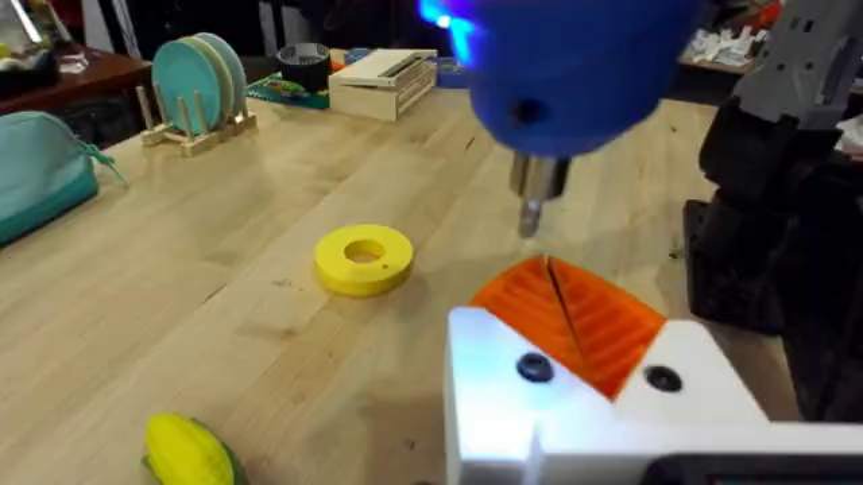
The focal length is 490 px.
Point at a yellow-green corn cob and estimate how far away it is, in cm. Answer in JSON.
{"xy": [189, 451], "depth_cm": 27.1}
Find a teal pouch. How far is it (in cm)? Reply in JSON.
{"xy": [39, 175], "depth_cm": 48.9}
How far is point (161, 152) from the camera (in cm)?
63.7
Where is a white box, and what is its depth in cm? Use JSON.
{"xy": [384, 81], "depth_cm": 72.0}
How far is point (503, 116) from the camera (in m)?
0.083
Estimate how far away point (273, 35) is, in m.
2.946
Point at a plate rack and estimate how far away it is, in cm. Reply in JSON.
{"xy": [200, 140], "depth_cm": 63.7}
